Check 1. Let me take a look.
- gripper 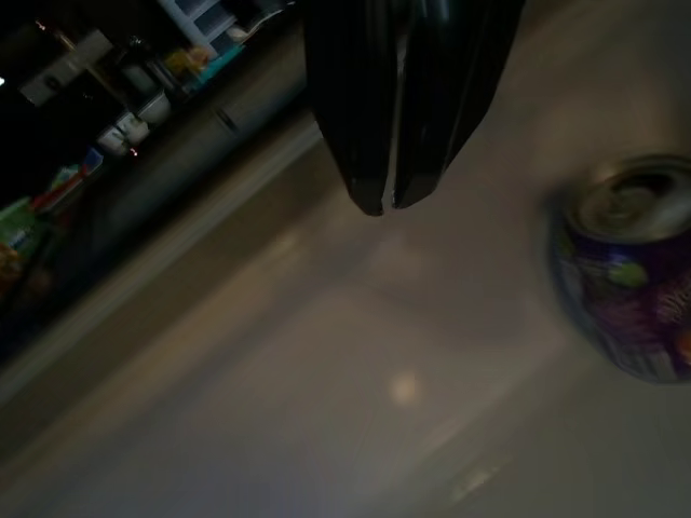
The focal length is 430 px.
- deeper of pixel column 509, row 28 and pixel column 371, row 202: pixel column 371, row 202
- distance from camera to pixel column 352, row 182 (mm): 83
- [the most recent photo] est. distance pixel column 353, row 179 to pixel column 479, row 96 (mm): 26
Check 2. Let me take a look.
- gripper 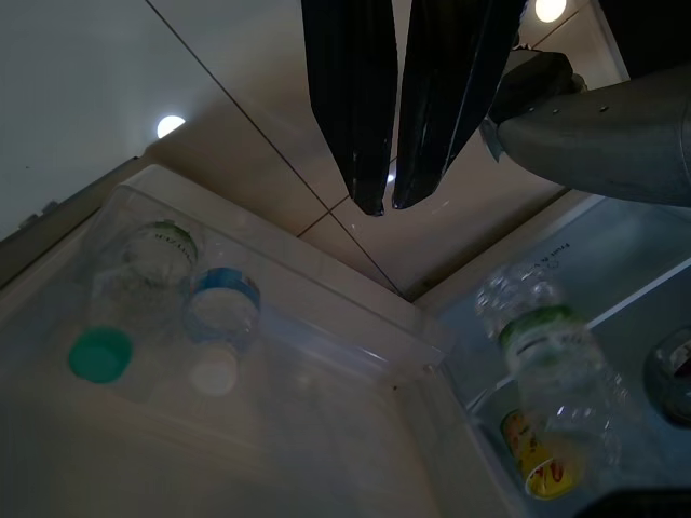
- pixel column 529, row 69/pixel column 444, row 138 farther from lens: pixel column 529, row 69
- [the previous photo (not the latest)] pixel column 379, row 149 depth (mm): 74
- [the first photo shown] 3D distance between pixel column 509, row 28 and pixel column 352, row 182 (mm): 36
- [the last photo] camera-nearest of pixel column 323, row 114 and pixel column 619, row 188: pixel column 323, row 114
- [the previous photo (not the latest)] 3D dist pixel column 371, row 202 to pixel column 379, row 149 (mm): 16
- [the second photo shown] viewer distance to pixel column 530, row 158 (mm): 407
